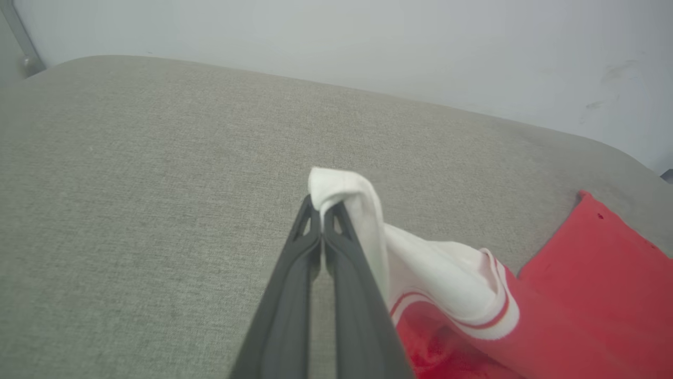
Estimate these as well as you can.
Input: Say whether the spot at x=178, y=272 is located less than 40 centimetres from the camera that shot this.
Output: yes
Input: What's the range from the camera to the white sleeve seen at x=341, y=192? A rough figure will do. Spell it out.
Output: nine centimetres
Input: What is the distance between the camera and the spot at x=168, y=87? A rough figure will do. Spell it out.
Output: thirty-three centimetres
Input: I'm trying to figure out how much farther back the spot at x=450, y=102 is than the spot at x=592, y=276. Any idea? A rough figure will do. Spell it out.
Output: forty-four centimetres
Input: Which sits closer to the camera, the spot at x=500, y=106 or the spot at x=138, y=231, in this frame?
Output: the spot at x=138, y=231
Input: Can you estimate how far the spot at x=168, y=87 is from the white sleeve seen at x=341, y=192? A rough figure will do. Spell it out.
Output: thirty-five centimetres
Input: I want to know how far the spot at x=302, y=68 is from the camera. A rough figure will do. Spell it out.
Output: sixty centimetres
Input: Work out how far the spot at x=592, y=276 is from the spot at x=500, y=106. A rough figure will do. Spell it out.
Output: fifty-seven centimetres
